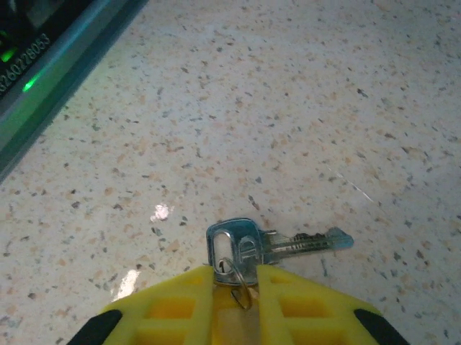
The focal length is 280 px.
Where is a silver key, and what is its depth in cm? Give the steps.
Pixel: (238, 240)
Endpoints: (208, 253), (351, 247)
Size in the image = sqrt((351 - 208)**2 + (253 - 247)**2) = 143 px
Physical size ~ 5.2 cm
Distance = focal length * physical size / size in the image = 280 * 5.2 / 143 = 10.2 cm
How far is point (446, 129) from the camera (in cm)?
12.4
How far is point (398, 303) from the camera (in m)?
0.09
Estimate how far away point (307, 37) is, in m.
0.15
